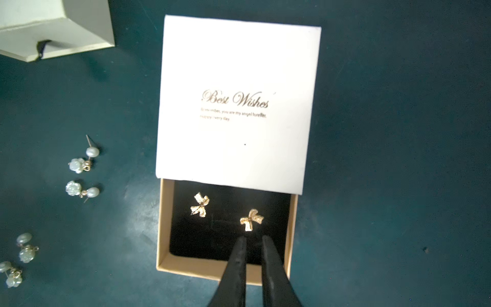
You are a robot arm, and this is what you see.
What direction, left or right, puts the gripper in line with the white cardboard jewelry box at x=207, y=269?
It's left for the white cardboard jewelry box at x=207, y=269.
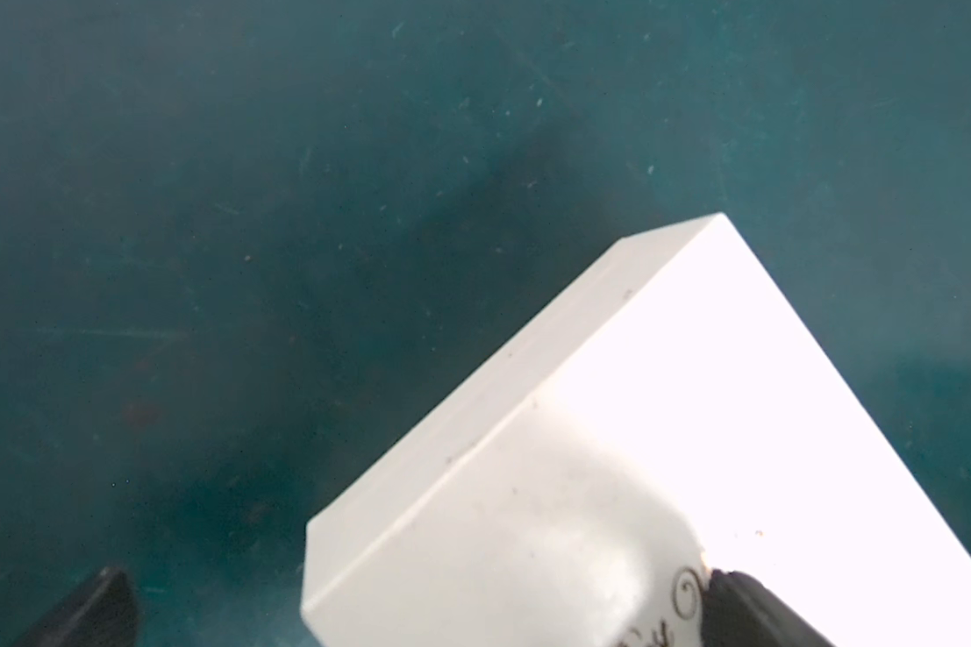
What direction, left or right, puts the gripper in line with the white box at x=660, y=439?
It's right for the white box at x=660, y=439.
